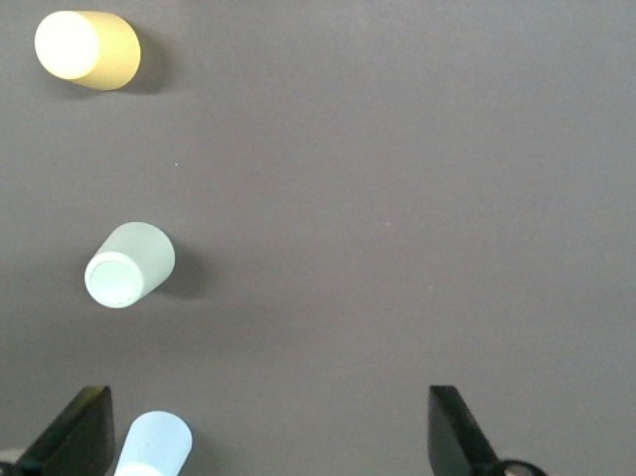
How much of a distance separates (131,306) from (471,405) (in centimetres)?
40.7

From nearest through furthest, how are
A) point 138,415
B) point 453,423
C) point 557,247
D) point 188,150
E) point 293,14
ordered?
point 453,423 → point 293,14 → point 188,150 → point 557,247 → point 138,415

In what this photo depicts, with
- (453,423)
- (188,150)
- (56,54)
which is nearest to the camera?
(453,423)

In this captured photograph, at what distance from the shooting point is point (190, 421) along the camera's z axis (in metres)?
0.636

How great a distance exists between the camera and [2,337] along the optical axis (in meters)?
0.601

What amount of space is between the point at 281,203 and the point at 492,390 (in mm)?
328

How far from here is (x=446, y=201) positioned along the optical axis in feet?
1.881

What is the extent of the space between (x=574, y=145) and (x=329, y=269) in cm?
28.6

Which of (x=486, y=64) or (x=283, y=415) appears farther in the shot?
(x=283, y=415)

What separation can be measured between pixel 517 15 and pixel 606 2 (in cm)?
8.7

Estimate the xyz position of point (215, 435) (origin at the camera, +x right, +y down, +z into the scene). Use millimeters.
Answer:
(-122, 234, 642)

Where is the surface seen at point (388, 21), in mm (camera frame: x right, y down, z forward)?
(69, -213, 522)

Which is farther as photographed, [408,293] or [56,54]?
[408,293]

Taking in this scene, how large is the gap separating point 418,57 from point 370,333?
0.301 m

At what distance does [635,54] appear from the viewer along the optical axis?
0.538m

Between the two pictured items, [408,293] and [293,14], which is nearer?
[293,14]

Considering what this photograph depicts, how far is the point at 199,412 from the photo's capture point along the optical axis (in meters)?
0.633

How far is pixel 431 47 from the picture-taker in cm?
53.0

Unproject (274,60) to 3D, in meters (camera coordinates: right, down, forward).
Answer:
(-0.044, -0.178, 0.529)

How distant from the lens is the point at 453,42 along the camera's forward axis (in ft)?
1.737

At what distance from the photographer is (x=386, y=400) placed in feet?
2.082

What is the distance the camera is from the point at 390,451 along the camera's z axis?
65.4 cm

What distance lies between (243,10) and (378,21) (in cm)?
13.3
